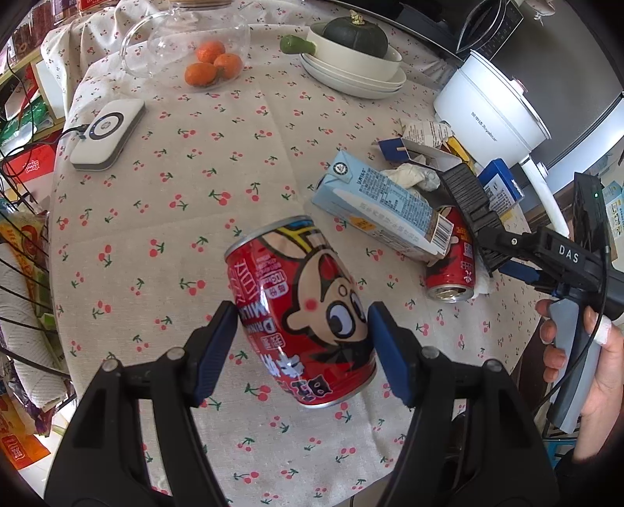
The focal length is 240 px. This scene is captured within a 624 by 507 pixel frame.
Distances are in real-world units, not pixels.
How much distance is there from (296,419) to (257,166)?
0.211 meters

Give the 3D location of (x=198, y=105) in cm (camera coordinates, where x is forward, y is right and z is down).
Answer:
(21.8, -11.6, -15.7)

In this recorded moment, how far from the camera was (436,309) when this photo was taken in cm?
20.7

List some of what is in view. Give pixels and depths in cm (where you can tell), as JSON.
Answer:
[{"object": "red cartoon milk can", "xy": [300, 312], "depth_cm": 9.7}, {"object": "glass pitcher", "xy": [176, 39]}, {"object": "cherry-print tablecloth", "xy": [156, 218], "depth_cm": 16.3}, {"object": "wire rack", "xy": [23, 296]}, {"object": "green squash", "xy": [355, 37]}, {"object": "light blue carton", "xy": [382, 207], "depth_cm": 16.6}]

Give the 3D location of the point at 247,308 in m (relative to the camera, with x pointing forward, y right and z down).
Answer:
(0.106, -0.025, 0.029)

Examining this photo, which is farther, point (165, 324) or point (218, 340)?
point (165, 324)

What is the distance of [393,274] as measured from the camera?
0.207 m

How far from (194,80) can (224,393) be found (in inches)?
12.26

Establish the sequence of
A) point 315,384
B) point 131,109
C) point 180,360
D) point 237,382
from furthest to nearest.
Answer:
point 131,109 > point 237,382 > point 315,384 > point 180,360

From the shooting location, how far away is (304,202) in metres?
0.207

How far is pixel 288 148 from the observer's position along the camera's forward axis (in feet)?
0.743

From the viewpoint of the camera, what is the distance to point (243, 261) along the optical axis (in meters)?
0.106

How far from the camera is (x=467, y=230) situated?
0.187 m

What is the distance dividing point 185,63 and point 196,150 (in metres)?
0.198

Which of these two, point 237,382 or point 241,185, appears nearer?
point 237,382

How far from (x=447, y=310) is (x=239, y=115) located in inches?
11.96

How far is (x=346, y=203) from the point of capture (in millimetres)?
169

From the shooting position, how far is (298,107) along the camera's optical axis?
0.851ft
